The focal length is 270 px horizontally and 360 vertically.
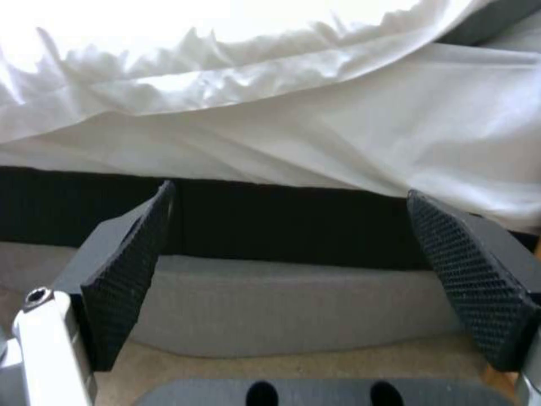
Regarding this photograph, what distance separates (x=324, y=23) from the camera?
1.135 ft

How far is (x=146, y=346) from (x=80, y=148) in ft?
1.09

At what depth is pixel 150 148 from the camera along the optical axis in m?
0.41

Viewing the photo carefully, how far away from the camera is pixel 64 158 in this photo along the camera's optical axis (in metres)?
0.43

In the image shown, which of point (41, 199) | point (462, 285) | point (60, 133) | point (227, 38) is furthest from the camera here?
point (41, 199)

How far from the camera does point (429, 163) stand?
0.42 meters

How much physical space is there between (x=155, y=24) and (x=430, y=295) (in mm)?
584

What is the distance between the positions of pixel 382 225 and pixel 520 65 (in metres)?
0.26

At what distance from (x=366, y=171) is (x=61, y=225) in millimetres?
545

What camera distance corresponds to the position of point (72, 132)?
397 millimetres

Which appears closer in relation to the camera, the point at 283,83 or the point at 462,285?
the point at 462,285

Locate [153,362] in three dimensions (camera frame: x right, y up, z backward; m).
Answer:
(-0.245, -0.240, -0.554)

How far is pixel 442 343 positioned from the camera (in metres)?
0.62

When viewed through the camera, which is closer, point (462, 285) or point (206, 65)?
point (462, 285)

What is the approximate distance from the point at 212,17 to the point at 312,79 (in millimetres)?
138

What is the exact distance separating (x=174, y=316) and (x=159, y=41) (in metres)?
0.37

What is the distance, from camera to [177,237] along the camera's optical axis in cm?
49.0

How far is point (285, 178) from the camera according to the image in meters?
0.43

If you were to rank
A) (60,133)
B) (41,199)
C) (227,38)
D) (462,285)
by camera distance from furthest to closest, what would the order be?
1. (41,199)
2. (60,133)
3. (227,38)
4. (462,285)

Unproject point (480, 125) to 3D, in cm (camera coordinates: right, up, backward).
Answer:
(31.2, 8.9, -41.1)

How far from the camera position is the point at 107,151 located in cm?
41.9

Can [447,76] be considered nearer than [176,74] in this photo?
No

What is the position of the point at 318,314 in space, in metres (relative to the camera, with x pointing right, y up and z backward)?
(0.086, -0.161, -0.533)
